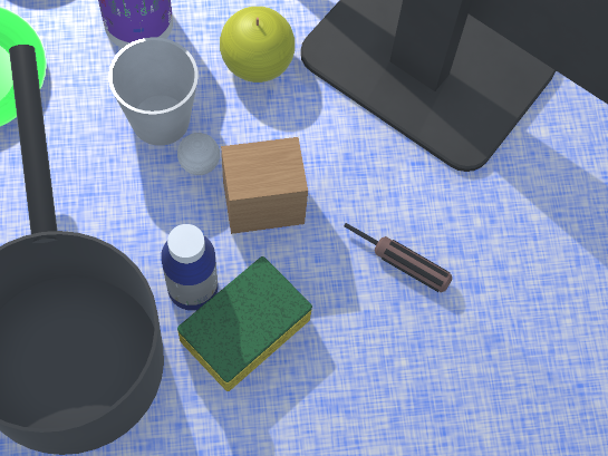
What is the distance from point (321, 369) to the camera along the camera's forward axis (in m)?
0.979

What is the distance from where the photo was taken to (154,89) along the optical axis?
107.1 cm

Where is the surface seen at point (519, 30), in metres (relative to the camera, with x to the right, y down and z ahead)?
(0.190, -0.174, 0.974)

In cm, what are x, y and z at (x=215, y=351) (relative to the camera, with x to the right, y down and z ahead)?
(-7.6, 10.6, 94.4)

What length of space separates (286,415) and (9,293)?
26.7 centimetres

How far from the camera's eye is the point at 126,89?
103.9cm

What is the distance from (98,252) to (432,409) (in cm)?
32.1

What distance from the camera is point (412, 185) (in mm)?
1056

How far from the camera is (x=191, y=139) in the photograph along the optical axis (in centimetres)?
102.3

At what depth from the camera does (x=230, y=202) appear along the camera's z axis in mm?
964

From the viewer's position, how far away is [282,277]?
3.197 ft

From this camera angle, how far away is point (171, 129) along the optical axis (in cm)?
102.9

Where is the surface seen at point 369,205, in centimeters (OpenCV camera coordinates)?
(6.2, -2.1, 104.6)

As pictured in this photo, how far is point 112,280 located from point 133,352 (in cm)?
6.8

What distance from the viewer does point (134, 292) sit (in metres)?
0.975
